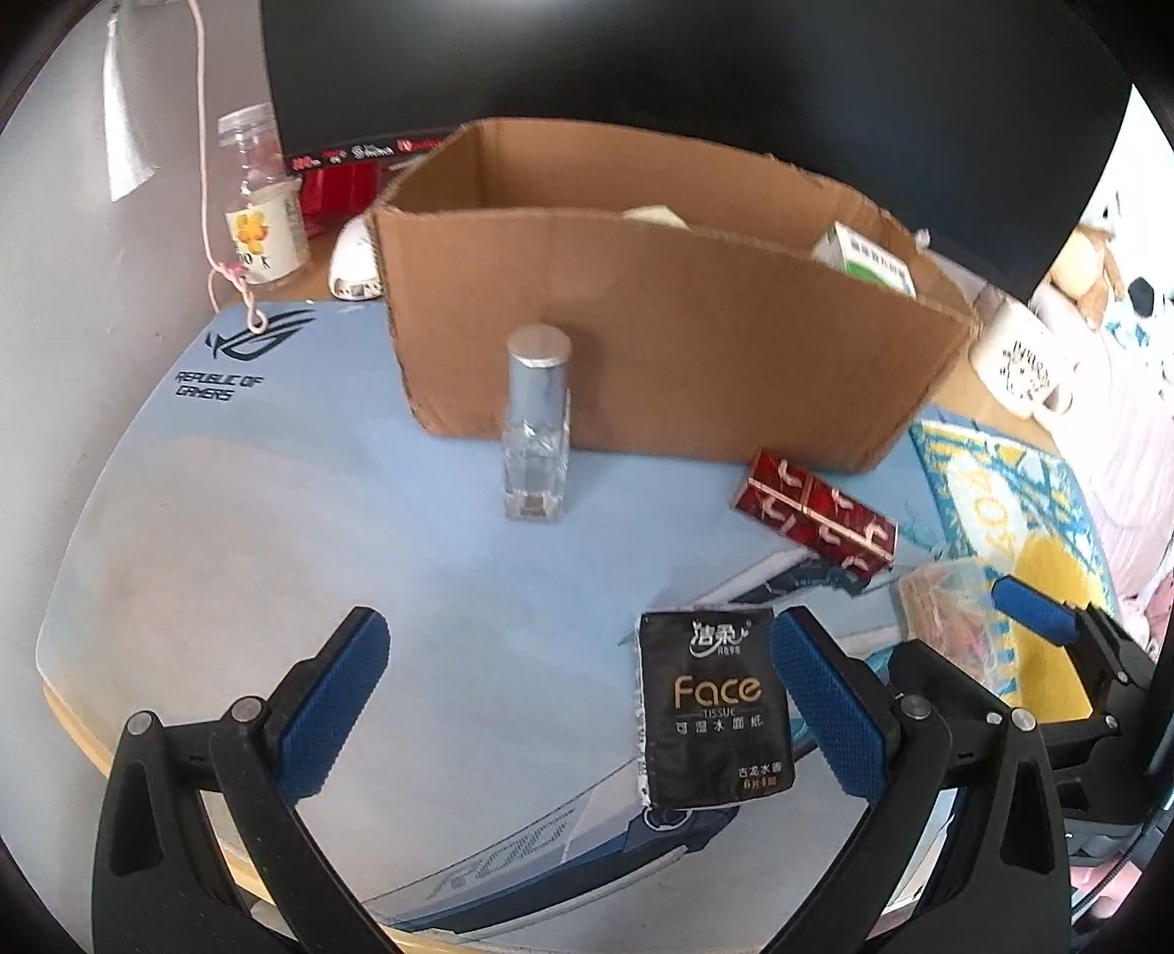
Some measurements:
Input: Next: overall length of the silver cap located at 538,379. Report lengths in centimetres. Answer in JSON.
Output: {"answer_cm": 3.2}
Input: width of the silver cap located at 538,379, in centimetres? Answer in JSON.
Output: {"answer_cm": 1.6}
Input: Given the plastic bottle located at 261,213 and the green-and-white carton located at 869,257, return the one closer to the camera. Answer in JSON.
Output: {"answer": "green-and-white carton"}
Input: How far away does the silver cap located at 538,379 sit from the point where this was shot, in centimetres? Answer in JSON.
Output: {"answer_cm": 12.4}
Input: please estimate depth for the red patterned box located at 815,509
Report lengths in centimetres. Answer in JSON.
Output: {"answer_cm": 16.4}
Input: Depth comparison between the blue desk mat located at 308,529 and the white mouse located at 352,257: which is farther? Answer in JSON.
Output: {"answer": "white mouse"}
